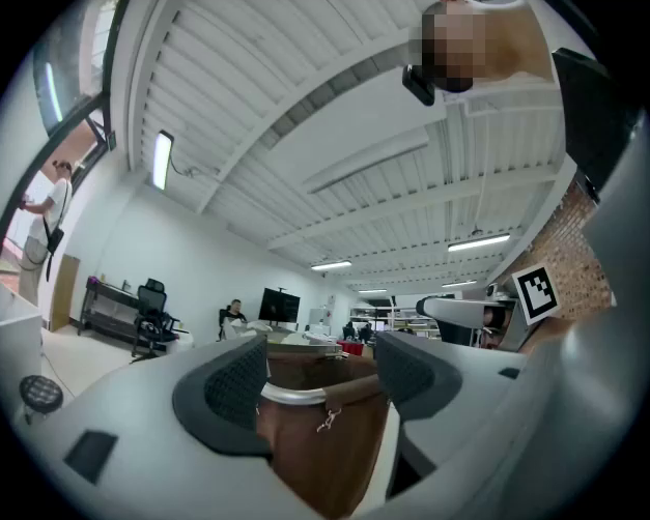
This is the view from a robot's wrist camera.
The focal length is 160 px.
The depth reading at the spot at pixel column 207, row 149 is 1.6 meters.
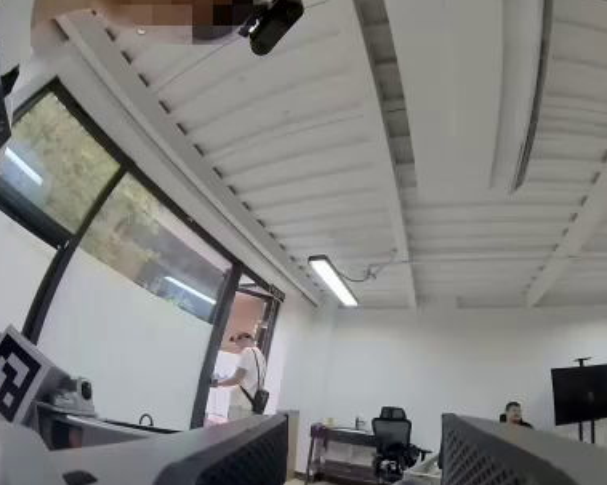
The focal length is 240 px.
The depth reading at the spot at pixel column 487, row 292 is 2.9 meters.
